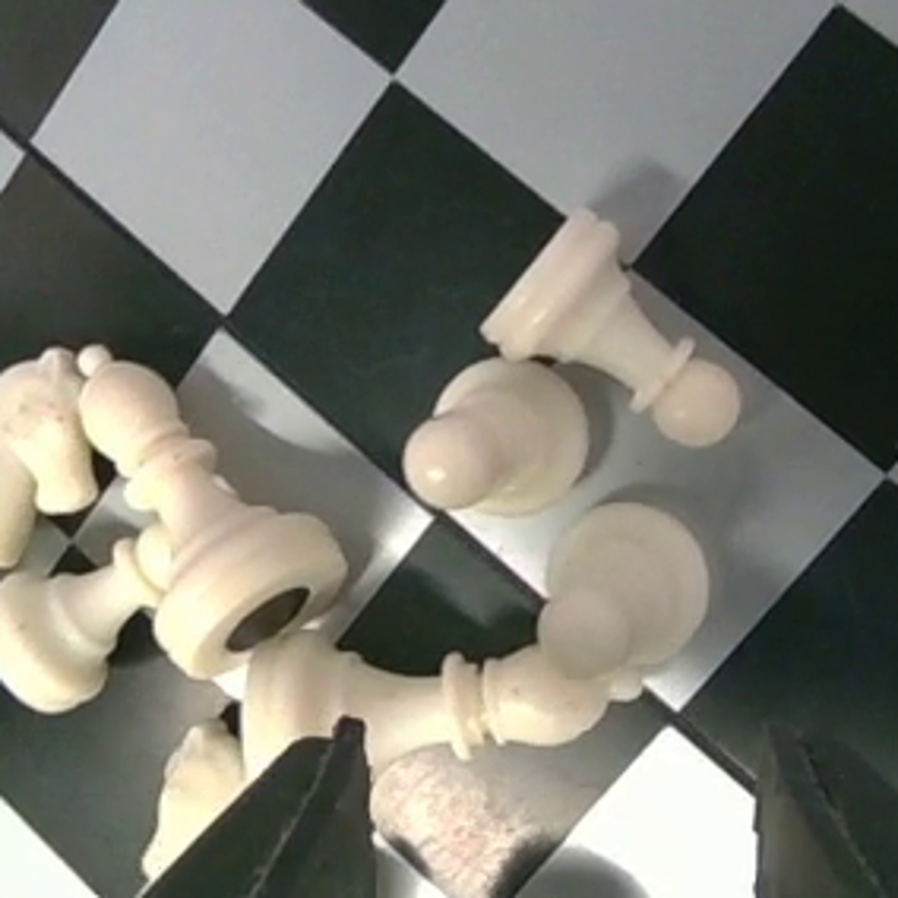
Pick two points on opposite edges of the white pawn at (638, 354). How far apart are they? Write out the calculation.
True size ~ 2.5 cm
Endpoints: (528, 266), (733, 430)
Size in the image = sqrt((733 - 528)**2 + (430 - 266)**2) = 263 px
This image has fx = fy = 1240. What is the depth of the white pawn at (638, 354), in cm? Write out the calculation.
Depth = focal length * true size / size in the image = 1240 * 2.5 / 263 = 11.8 cm
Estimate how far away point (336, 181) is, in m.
0.130
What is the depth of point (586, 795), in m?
0.127
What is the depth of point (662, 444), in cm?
12.2
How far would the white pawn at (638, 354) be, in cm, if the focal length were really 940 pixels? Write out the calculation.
Depth = focal length * true size / size in the image = 940 * 2.5 / 263 = 8.9 cm
